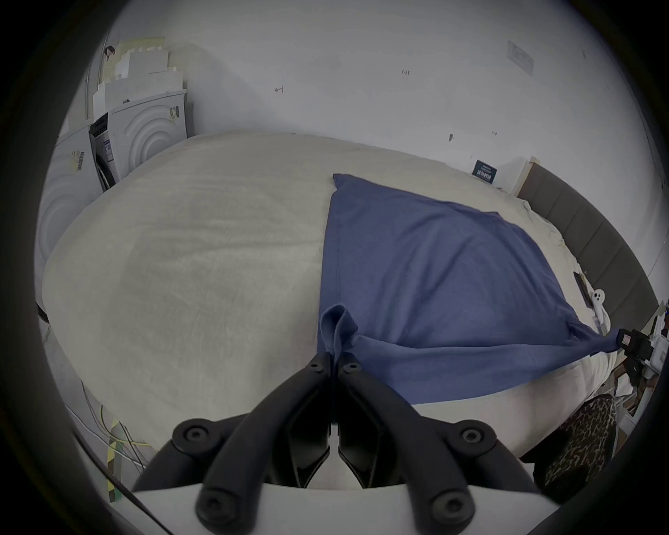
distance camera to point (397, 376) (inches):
6
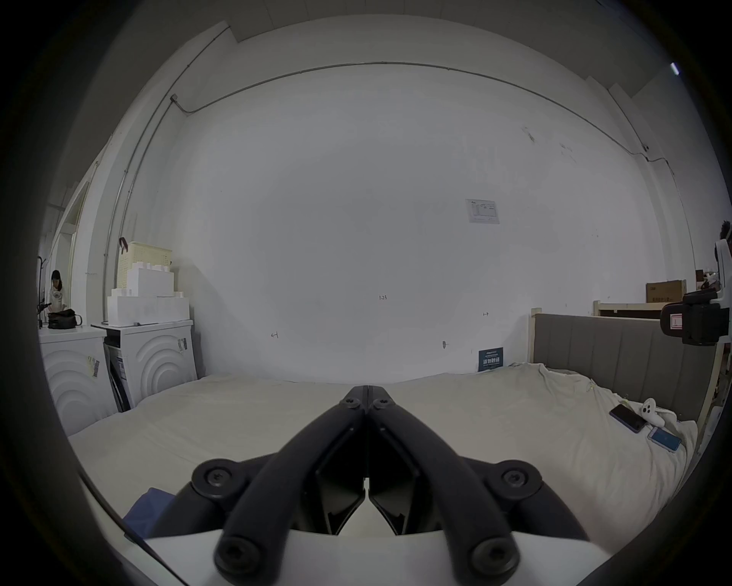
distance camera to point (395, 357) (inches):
46
